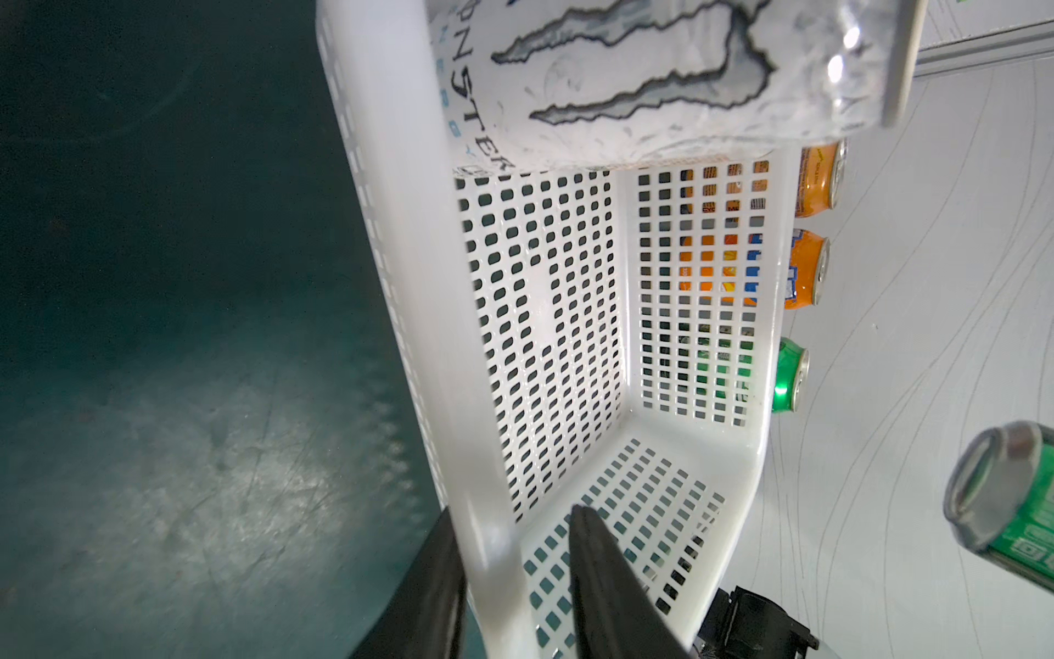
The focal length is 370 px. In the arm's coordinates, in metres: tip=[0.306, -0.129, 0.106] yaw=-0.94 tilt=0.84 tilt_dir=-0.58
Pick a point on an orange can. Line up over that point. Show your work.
Orange can: at (810, 248)
Going straight down, the gripper lands at: (364, 409)
Gap right in the image ≈ 0.312 m
Gap up in the image ≈ 0.059 m
Image right, in the arm's axes = (cos(yaw), sin(yaw)) = (cos(-0.94), sin(-0.94)) = (0.590, -0.808)
Image up, in the arm's axes = (-sin(yaw), cos(yaw)) = (0.808, 0.590)
Move = gap right · image right + gap up · image up = 0.312 · (0.590, -0.808) + 0.059 · (0.808, 0.590) = (0.232, -0.217) m
New position = tip + move = (0.306, -0.129) + (0.232, -0.217) = (0.538, -0.346) m
Length of the move = √(0.232² + (-0.217)²) = 0.318 m
Lined up to begin with (within 0.02 m)? 0.318 ≥ 0.02, so no
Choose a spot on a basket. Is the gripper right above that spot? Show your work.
Basket: at (583, 296)
Going straight down, the gripper lands at: (364, 409)
Gap right in the image ≈ 0.149 m
Gap up in the image ≈ 0.031 m
Image right, in the arm's axes = (cos(yaw), sin(yaw)) = (cos(-0.94), sin(-0.94)) = (0.590, -0.808)
Image up, in the arm's axes = (-sin(yaw), cos(yaw)) = (0.808, 0.590)
Move = gap right · image right + gap up · image up = 0.149 · (0.590, -0.808) + 0.031 · (0.808, 0.590) = (0.113, -0.102) m
New position = tip + move = (0.306, -0.129) + (0.113, -0.102) = (0.419, -0.231) m
Length of the move = √(0.113² + (-0.102)²) = 0.152 m
Lined up (within 0.02 m)? 0.152 ≥ 0.02, so no
